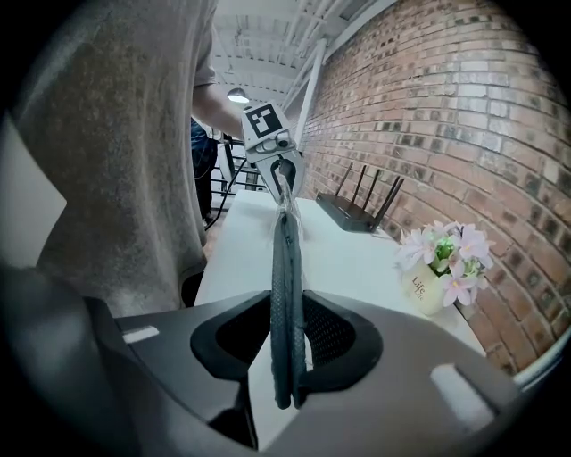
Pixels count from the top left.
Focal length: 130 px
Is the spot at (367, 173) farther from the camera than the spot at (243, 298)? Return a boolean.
True

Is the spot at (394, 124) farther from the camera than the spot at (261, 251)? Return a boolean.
True

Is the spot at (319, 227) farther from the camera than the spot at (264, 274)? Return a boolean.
True

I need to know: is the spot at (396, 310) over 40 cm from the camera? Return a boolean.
False

